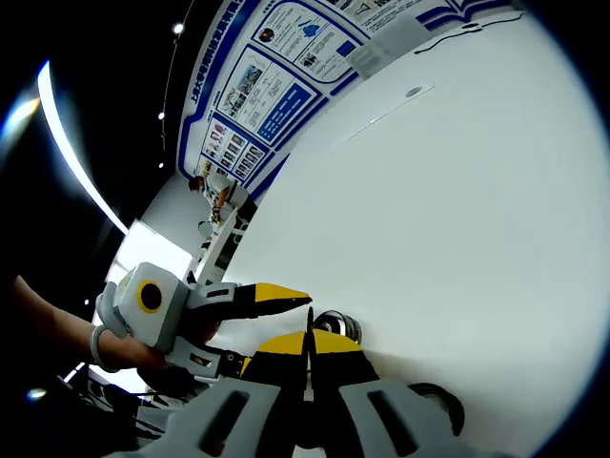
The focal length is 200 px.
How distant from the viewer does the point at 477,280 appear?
8.7cm

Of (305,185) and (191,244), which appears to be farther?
(191,244)

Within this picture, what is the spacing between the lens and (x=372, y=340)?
12.7 cm

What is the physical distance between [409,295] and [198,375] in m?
0.174

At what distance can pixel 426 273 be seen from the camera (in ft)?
0.401

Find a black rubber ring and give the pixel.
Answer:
(453, 404)

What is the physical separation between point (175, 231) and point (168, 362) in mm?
4690

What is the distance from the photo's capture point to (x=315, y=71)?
156.9cm

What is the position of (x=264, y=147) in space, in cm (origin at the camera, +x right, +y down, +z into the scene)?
(-65.7, -131.2, 274.2)

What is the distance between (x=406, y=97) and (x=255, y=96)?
2.400 metres

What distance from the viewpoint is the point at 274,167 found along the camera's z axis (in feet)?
10.024

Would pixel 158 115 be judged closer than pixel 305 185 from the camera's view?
No

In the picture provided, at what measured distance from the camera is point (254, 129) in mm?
2482

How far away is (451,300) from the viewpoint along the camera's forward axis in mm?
97

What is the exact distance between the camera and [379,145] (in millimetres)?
277

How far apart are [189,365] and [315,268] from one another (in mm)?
173

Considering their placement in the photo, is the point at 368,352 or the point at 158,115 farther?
the point at 158,115

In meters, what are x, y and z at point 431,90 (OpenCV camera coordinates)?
(0.212, -0.253, 0.232)
